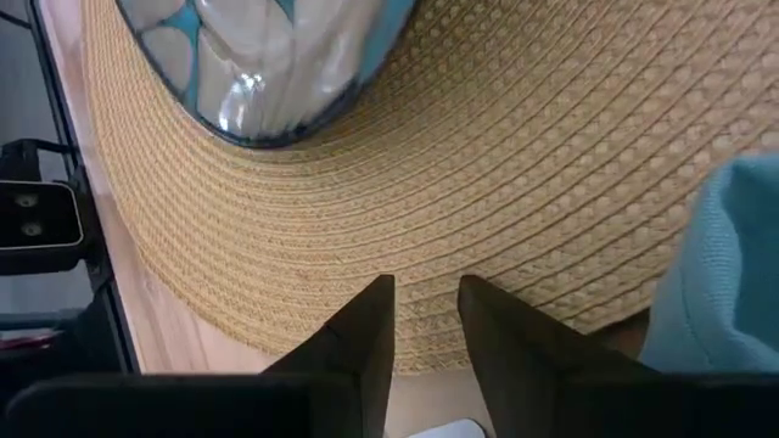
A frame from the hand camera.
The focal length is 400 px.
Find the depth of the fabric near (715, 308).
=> The fabric near (715, 308) sits 3.0 inches from the camera.
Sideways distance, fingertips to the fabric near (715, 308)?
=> Centering the tool tip on the fabric near (715, 308) calls for a sideways translation of 2.1 inches right.
